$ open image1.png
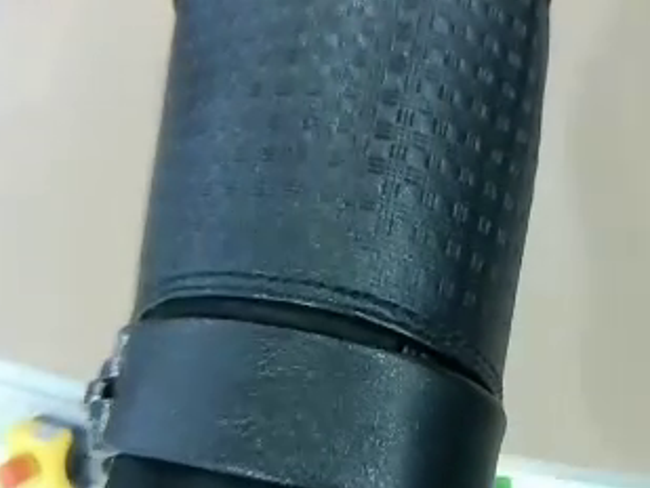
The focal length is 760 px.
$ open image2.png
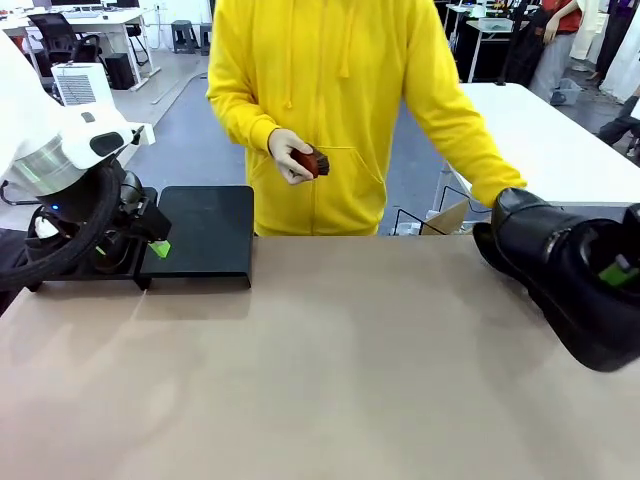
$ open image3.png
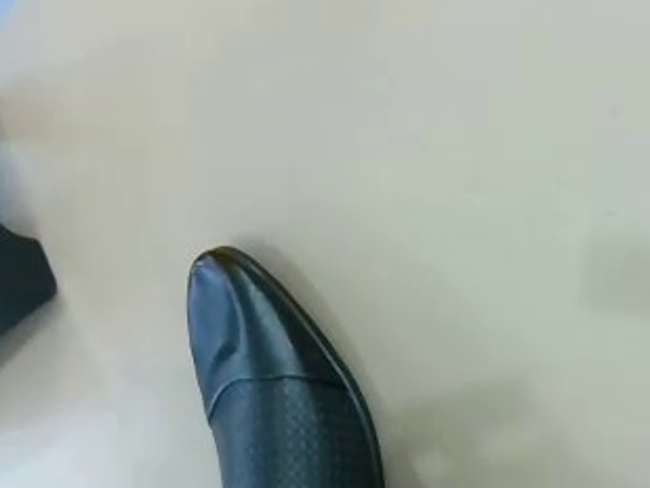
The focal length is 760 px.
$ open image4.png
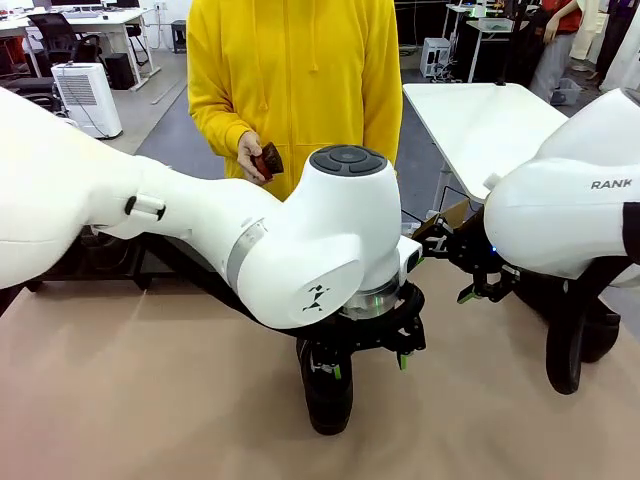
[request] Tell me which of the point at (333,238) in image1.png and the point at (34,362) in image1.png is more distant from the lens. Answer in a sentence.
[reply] Comparing the point at (333,238) in image1.png with the point at (34,362) in image1.png, the object at greater depth is the point at (34,362) in image1.png.
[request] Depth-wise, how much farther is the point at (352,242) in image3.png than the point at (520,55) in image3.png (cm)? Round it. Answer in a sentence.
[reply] The offset in depth of the point at (352,242) in image3.png relative to the point at (520,55) in image3.png is 6 cm.
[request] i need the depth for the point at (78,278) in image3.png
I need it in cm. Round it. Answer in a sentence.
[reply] Relative to the camera, the point at (78,278) in image3.png sits at a depth of 47 cm.
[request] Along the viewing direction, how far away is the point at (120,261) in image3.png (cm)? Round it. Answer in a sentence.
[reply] Seen from the camera, the point at (120,261) in image3.png lies at a depth of 44 cm.
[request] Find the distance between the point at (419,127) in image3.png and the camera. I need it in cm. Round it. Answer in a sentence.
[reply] The point at (419,127) in image3.png is at a depth of 32 cm.
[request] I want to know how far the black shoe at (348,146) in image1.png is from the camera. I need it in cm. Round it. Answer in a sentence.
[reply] The camera sees the black shoe at (348,146) in image1.png at a depth of 11 cm.
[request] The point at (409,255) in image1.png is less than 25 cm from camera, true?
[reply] Yes.
